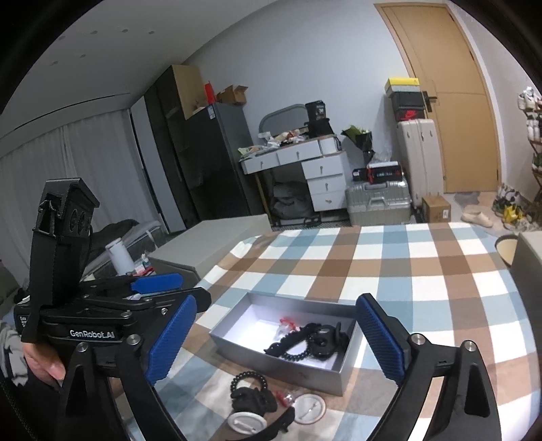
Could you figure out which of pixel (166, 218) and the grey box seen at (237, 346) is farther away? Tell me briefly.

Pixel (166, 218) is further.

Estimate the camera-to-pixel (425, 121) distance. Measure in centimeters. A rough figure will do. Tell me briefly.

Pixel (425, 121) sits about 105 cm away.

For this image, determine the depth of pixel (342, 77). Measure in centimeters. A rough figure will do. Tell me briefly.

That's 151 cm.

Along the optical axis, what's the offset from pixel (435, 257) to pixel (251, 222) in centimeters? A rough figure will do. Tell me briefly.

Pixel (251, 222) sits 40 cm further back.

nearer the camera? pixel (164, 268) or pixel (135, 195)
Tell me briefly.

Pixel (164, 268) sits closer.

